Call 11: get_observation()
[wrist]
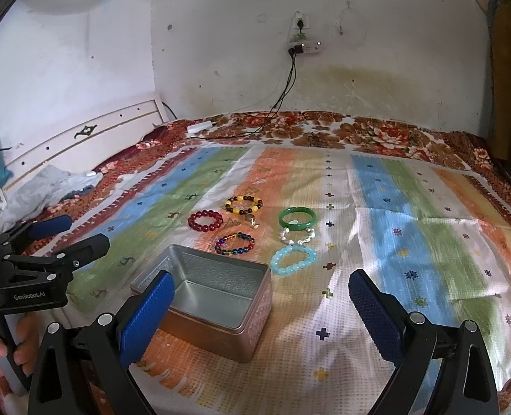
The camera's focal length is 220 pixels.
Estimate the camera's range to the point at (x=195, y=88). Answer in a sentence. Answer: Its depth is about 1181 millimetres.
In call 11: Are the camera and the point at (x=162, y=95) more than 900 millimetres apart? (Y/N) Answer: Y.
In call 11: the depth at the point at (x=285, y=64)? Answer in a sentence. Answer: It's about 966 millimetres away.
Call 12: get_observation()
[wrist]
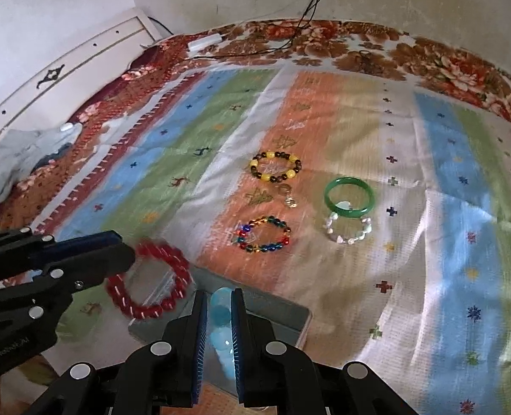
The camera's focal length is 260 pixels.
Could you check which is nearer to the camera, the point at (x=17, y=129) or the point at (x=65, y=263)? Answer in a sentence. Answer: It's the point at (x=65, y=263).
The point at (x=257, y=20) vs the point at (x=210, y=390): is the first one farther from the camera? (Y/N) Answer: Y.
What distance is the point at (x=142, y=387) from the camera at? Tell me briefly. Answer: About 52 millimetres from the camera.
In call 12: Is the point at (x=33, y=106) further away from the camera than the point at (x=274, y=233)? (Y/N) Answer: Y.
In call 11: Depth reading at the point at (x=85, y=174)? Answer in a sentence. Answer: It's about 688 millimetres away.
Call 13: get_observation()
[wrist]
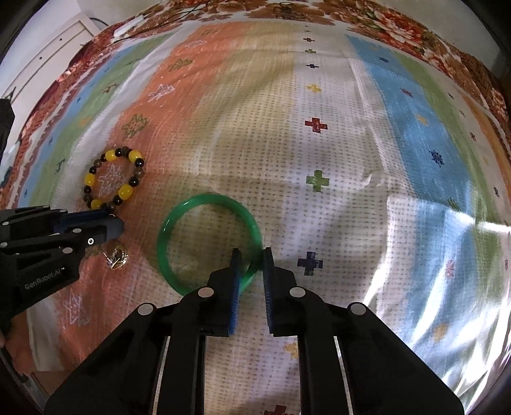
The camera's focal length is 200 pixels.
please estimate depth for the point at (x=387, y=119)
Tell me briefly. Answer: Roughly 154 millimetres.
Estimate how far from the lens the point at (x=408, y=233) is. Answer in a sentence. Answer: It's roughly 111 millimetres from the lens.
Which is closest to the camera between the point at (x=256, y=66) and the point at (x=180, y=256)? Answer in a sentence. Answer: The point at (x=180, y=256) is closer to the camera.
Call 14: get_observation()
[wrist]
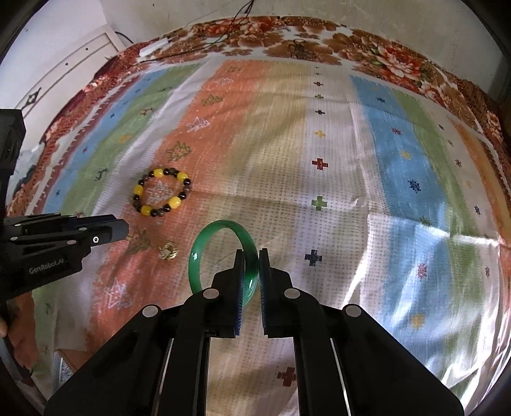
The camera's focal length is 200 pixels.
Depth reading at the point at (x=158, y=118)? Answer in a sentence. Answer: The camera is 303 millimetres from the point at (x=158, y=118).
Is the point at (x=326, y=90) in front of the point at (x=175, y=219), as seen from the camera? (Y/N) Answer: N.
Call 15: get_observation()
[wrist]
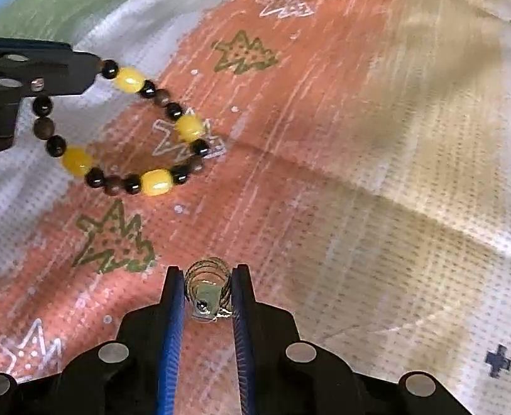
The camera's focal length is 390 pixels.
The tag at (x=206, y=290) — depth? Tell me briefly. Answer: 120 millimetres or so.
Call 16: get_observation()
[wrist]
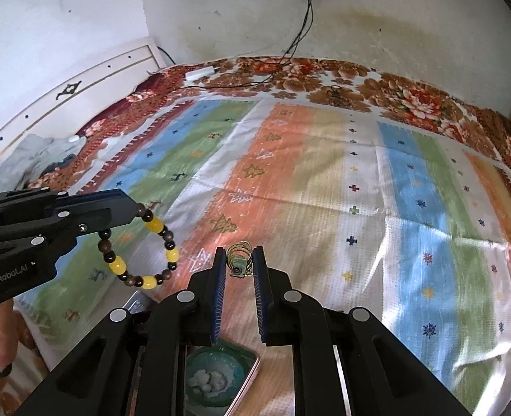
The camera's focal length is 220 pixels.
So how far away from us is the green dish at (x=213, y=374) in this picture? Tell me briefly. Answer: Depth: 184 millimetres.
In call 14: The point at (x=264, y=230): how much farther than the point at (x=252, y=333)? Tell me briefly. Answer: 45 millimetres.
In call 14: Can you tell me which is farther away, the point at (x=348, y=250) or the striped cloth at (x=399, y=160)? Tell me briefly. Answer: The striped cloth at (x=399, y=160), by depth.
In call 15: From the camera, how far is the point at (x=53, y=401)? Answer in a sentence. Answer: I'd say 59 millimetres.
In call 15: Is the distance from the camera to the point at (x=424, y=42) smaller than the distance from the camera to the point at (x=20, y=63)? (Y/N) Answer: N.
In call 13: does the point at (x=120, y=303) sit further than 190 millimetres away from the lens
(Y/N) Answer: N.
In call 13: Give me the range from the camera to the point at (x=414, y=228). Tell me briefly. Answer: About 111 millimetres from the camera.
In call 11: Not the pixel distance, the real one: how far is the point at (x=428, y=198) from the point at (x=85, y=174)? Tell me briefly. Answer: Estimated: 1185 millimetres.
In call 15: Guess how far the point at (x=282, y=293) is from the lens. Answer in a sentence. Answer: The depth is 163 millimetres.
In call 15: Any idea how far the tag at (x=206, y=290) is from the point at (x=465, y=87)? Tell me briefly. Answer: Somewhere around 208 millimetres.
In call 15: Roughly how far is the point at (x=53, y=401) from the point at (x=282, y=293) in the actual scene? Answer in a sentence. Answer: They're about 115 millimetres apart.
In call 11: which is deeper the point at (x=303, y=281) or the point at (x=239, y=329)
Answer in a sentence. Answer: The point at (x=303, y=281) is further away.
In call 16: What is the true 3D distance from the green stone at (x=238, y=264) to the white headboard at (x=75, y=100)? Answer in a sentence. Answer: That's roughly 1057 millimetres.
